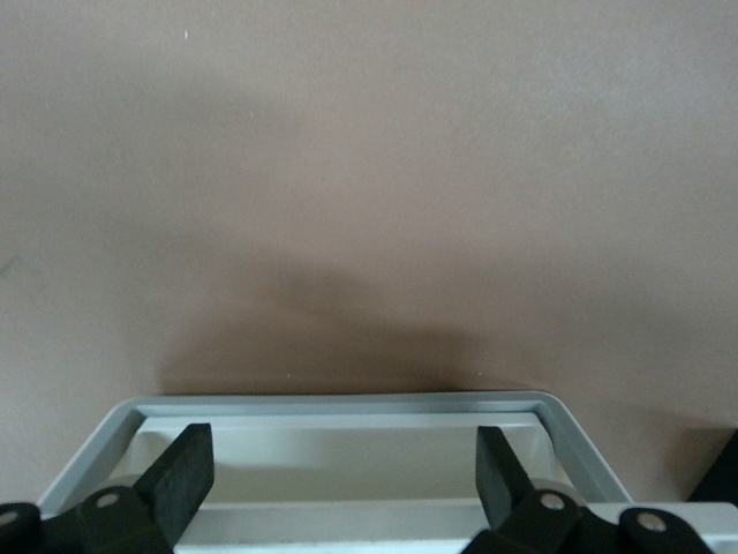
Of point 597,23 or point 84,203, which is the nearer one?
point 597,23

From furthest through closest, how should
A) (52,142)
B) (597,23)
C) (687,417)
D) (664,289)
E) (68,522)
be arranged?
1. (687,417)
2. (664,289)
3. (52,142)
4. (597,23)
5. (68,522)

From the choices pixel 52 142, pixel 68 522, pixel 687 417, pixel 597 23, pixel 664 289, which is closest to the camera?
pixel 68 522

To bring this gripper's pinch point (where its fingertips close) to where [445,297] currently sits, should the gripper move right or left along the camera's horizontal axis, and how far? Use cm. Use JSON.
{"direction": "right", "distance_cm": 5.4}

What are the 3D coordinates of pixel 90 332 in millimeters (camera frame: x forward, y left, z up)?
(278, 177, -32)

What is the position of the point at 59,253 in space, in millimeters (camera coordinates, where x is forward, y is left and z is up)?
(259, 183, 17)

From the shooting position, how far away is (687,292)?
0.27m

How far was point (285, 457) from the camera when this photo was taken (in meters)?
0.29

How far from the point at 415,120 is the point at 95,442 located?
249mm

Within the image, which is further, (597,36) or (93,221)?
(93,221)

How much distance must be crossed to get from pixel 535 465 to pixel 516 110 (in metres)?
0.20

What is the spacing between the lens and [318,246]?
25.7 centimetres

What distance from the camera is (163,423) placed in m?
0.27

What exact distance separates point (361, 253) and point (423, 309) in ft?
0.17

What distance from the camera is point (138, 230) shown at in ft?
0.83

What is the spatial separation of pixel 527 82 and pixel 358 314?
15.6cm

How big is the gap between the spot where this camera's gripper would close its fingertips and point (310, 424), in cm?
11.7

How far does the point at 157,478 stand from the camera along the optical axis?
11.7cm

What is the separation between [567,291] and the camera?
0.874 feet

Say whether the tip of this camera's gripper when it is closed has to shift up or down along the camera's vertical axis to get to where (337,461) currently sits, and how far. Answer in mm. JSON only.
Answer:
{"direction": "down", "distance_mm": 53}

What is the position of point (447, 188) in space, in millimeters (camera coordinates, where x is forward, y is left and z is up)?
(244, -41, 51)

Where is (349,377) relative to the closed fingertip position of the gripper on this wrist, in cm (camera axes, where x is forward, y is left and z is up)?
(12.5, 0.4, 0.0)

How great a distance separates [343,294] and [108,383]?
16.8 cm

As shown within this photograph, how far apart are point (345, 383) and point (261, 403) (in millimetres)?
54

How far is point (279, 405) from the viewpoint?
0.28 m

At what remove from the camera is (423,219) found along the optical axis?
0.25 metres
